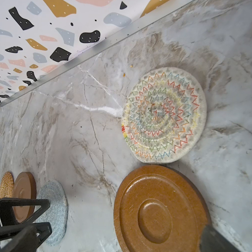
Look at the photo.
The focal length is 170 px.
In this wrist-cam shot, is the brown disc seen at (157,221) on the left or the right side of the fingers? right
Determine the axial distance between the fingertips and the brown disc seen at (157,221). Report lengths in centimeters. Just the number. 6
